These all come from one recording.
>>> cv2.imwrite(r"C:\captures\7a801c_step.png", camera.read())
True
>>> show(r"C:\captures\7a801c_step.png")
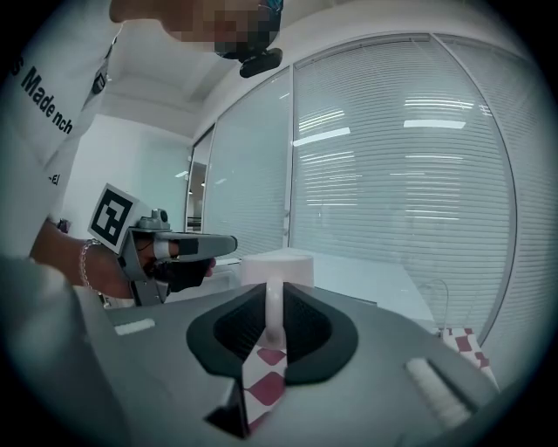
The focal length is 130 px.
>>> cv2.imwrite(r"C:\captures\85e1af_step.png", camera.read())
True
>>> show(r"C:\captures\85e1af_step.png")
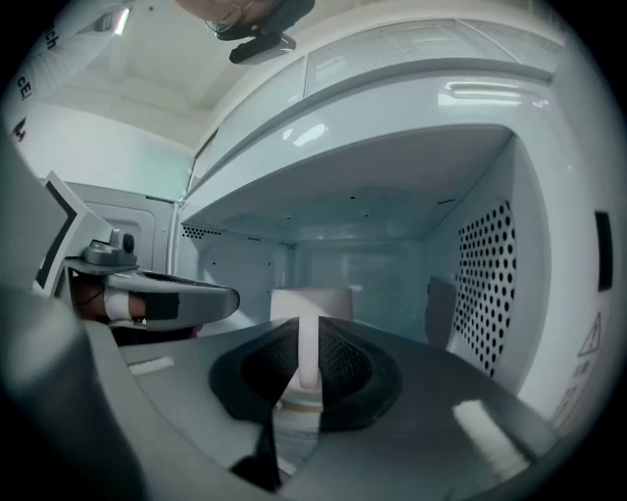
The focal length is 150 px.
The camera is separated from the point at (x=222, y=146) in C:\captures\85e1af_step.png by 107 centimeters.
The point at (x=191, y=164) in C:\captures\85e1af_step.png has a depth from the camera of 185 centimeters.
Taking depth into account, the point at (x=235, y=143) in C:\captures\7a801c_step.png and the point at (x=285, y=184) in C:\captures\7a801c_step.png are 79 centimeters apart.
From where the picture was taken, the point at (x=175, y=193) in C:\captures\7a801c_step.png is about 203 centimeters away.
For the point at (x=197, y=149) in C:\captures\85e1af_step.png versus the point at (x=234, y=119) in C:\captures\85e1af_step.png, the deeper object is the point at (x=197, y=149) in C:\captures\85e1af_step.png.
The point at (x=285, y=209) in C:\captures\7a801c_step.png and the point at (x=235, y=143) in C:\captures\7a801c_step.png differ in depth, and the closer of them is the point at (x=285, y=209) in C:\captures\7a801c_step.png.
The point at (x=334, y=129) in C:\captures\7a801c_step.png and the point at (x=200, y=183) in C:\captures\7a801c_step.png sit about 259 centimeters from each other.
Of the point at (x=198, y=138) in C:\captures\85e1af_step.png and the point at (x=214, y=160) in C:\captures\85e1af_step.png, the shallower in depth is the point at (x=214, y=160) in C:\captures\85e1af_step.png.
